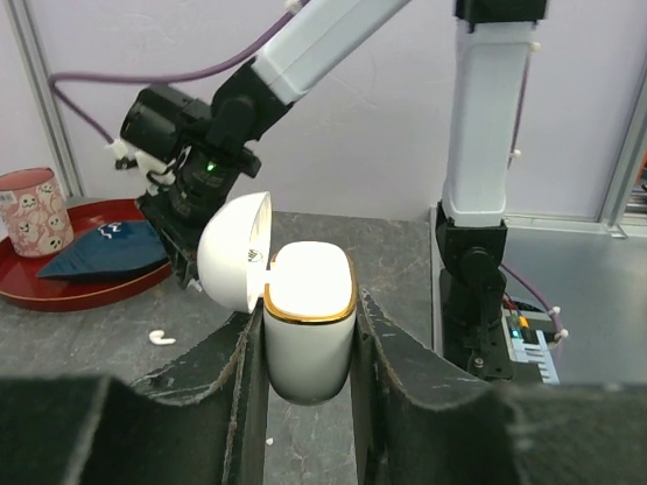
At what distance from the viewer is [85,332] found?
0.556 meters

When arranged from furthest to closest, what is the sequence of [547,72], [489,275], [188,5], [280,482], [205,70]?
[205,70] > [188,5] > [547,72] > [489,275] > [280,482]

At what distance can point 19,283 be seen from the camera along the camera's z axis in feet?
2.101

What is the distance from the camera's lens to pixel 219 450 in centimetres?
6.1

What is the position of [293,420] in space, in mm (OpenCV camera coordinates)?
(-30, 173, 445)

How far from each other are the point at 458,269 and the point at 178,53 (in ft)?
1.956

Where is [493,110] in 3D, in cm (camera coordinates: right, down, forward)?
(15.3, -11.9, 40.9)

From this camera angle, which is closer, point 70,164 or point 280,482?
point 280,482

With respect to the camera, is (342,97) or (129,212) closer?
(342,97)

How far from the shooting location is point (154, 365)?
50.8 cm

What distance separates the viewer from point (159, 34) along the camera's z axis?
0.761m

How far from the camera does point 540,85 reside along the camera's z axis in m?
0.695

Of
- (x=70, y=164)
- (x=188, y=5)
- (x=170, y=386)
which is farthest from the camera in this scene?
(x=70, y=164)

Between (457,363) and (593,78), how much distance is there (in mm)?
490

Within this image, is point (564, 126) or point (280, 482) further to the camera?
point (564, 126)

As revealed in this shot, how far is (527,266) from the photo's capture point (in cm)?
66.9

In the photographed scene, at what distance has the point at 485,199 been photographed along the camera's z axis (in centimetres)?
45.7

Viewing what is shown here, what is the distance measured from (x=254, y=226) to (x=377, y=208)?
731 mm

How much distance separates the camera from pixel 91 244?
0.681 meters

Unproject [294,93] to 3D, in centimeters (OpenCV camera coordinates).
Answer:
(-2.6, -13.4, 41.1)

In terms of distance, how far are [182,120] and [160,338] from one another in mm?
262

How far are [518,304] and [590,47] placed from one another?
39.3cm

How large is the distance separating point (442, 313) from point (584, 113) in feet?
1.338
